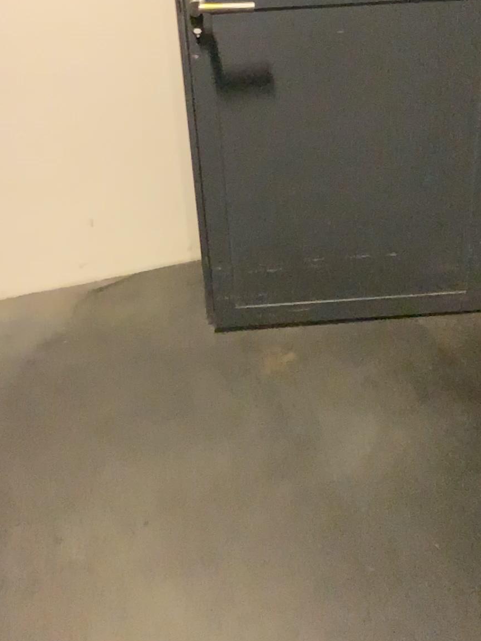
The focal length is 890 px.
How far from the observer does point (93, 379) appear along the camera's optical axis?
2.63m

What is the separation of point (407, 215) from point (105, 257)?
1083 mm

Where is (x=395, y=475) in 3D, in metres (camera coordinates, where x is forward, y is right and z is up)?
(2.18, 0.38, -0.38)

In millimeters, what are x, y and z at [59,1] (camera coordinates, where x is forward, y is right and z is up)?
(2628, -533, 940)

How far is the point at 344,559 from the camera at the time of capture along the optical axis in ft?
6.47

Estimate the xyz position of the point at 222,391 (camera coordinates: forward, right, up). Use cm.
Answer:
(253, -5, -20)

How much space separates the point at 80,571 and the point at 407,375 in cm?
104

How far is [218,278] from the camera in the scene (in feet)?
8.76

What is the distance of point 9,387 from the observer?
2.62 meters

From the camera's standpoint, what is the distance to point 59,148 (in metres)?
2.86

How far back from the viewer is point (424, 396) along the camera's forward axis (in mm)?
2430

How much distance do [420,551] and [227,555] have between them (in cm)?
43

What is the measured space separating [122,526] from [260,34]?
127 cm

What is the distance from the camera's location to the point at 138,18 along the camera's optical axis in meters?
2.72

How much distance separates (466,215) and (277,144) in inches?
24.1

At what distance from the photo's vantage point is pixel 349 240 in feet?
8.55

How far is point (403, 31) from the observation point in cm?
228
